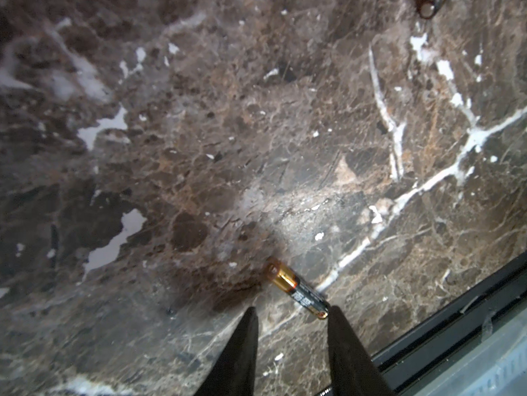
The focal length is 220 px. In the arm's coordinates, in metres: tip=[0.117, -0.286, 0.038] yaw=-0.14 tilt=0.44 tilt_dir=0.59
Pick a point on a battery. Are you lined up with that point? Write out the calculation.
Battery: at (296, 289)
Spot straight below the gripper: (274, 288)
Error right in the picture ~ 0.010 m
Error up in the picture ~ -0.002 m
Picture right, in the arm's axes = (cos(yaw), sin(yaw)) = (cos(-0.14), sin(-0.14)) = (0.990, -0.140)
Picture up, in the arm's axes = (-sin(yaw), cos(yaw)) = (0.140, 0.990)
Move = error right * picture right + error up * picture up = 0.010 * (0.990, -0.140) + (-0.002) * (0.140, 0.990) = (0.010, -0.003) m
Goal = tip + move = (0.117, -0.286) + (0.010, -0.003) = (0.127, -0.289) m
Length of the move = sqrt(0.010**2 + (-0.003)**2) = 0.010 m
Lined up (within 0.02 m)? 0.010 < 0.02, so yes
